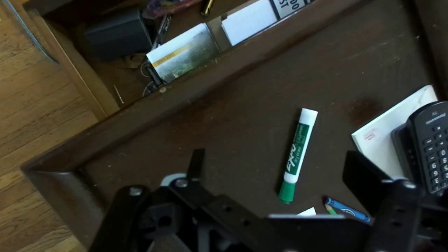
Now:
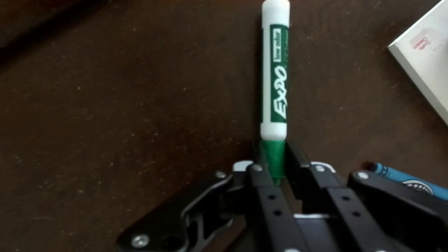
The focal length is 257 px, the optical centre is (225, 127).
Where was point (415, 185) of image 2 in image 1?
[346, 211]
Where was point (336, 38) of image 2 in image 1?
[322, 128]
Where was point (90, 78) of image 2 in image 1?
[186, 144]
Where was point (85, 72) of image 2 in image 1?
[183, 140]
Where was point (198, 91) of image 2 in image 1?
[241, 153]
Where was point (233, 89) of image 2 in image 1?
[260, 153]
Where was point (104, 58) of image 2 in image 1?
[194, 133]
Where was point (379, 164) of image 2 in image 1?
[329, 198]
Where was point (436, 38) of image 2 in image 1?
[379, 134]
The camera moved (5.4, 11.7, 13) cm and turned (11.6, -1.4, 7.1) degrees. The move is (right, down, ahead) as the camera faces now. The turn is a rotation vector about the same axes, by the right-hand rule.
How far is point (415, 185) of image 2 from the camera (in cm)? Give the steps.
In image 1: (346, 211)
Lens distortion: small
Without the rotation = (346, 211) rotated by (-11.6, 1.4, -7.1) degrees = (379, 257)
Shift in y = 257 − 185 = 72 px
Pixels from centre = 257 − 127 = 130 px
Depth = (focal length × move down − pixels from centre × move ahead) ÷ shift = (257 × 11.7 − 130 × 13) ÷ 72 = (3006.9 − 1690) ÷ 72 = 1316.9 ÷ 72 = 18.3 cm
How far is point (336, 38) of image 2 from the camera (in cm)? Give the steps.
In image 1: (322, 128)
Lens distortion: small
Without the rotation = (322, 128) rotated by (-11.6, 1.4, -7.1) degrees = (334, 168)
Shift in y = 168 − 38 = 130 px
Pixels from centre = 168 − 127 = 41 px
Depth = (focal length × move down − pixels from centre × move ahead) ÷ shift = (257 × 11.7 − 41 × 13) ÷ 130 = (3006.9 − 533) ÷ 130 = 2473.9 ÷ 130 = 19.0 cm
